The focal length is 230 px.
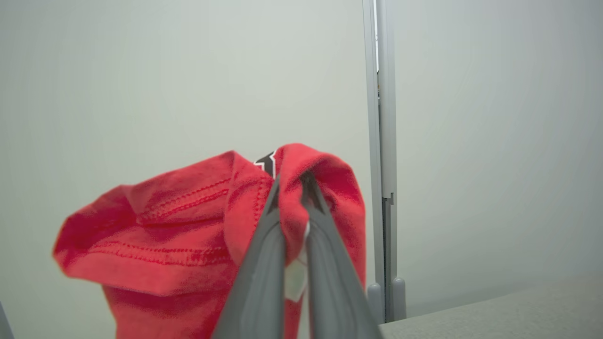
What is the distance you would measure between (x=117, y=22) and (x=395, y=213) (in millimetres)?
832

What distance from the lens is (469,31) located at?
0.598 meters

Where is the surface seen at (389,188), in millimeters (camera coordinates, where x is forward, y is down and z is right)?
(647, 68, 248)

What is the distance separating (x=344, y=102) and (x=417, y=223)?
16.15 inches

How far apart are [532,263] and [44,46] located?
148.3 cm

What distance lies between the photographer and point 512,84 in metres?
0.632

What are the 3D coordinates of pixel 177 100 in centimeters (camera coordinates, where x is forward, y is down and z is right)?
(53.2, -14.6, -28.3)

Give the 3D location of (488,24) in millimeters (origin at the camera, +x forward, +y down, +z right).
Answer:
(599, -377, 509)

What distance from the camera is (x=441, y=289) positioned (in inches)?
28.37

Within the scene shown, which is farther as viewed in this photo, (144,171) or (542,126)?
(542,126)

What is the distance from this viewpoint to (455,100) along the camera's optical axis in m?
0.626

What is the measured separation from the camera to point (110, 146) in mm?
520

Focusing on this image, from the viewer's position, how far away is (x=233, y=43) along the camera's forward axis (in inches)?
20.97

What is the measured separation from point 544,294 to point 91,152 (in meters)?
0.988

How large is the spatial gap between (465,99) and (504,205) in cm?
36.0

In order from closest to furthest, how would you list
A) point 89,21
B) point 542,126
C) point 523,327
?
point 523,327 → point 89,21 → point 542,126

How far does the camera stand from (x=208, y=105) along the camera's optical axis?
21.42 inches

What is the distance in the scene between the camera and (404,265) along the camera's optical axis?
69.2cm

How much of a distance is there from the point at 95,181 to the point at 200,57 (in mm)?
380

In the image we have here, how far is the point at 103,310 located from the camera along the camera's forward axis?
1.858 ft

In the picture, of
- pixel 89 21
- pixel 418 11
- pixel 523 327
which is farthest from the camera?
pixel 418 11

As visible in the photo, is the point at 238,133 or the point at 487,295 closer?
the point at 238,133
